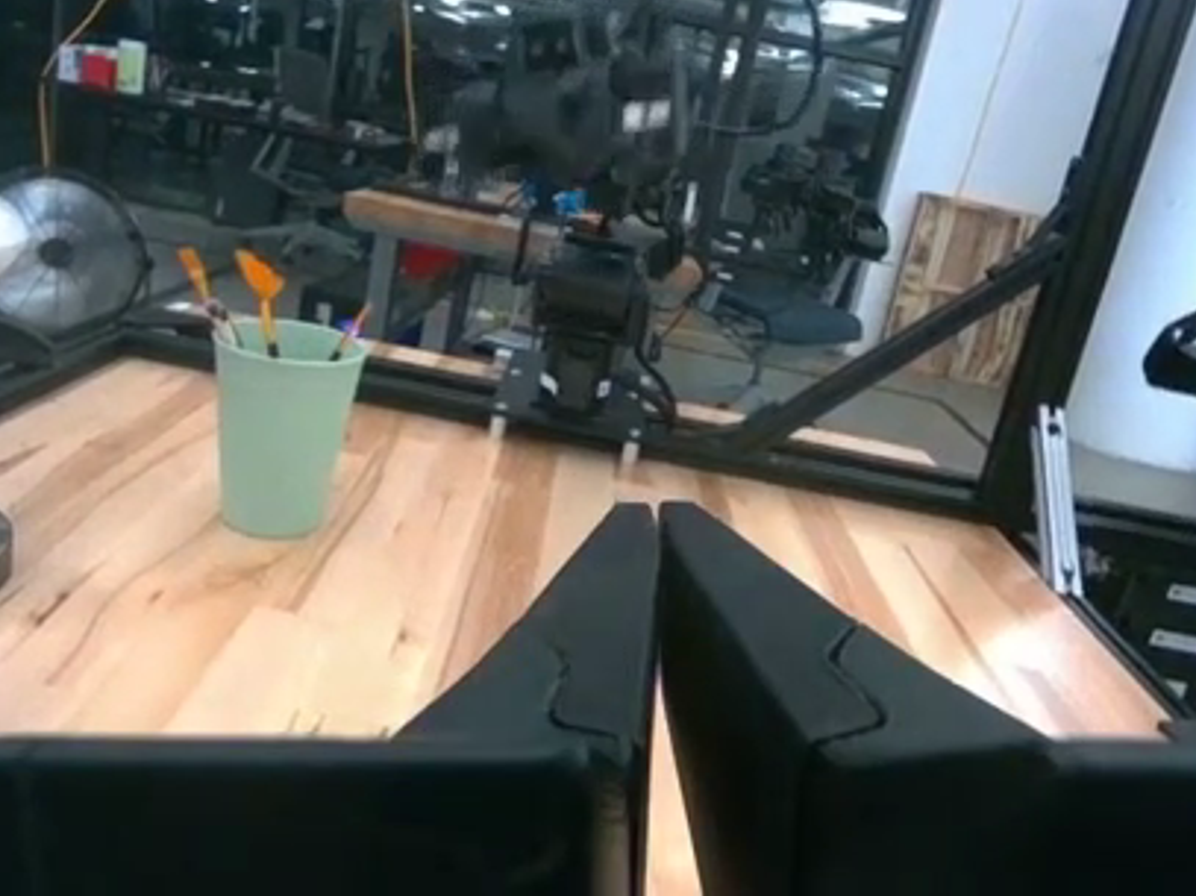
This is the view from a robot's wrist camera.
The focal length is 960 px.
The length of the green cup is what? Around 0.122 meters.
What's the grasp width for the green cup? Around 0.066 meters.
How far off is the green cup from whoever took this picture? Around 0.493 meters.
